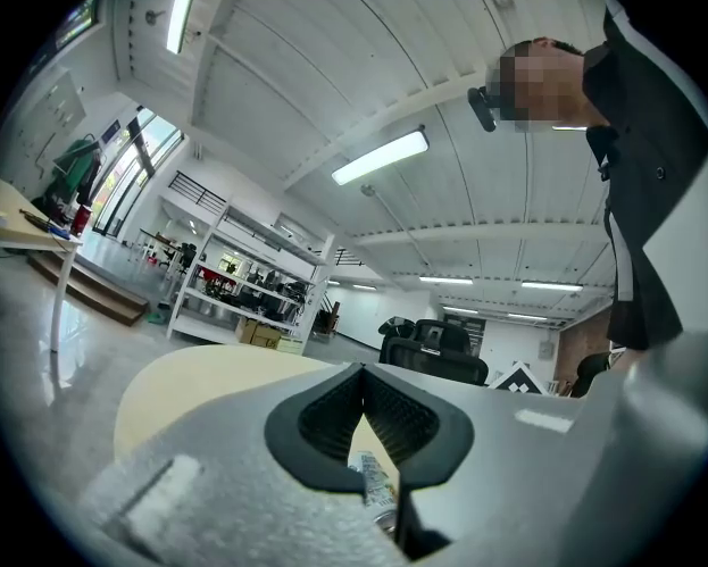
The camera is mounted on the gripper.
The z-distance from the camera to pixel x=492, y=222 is 1.92 m.
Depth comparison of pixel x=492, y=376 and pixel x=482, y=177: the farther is pixel x=492, y=376.
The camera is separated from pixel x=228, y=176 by 5.40 m.
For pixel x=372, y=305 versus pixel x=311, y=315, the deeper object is pixel x=372, y=305.
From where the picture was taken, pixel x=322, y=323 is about 5.99 m away.
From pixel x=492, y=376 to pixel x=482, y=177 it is 6.07 m.
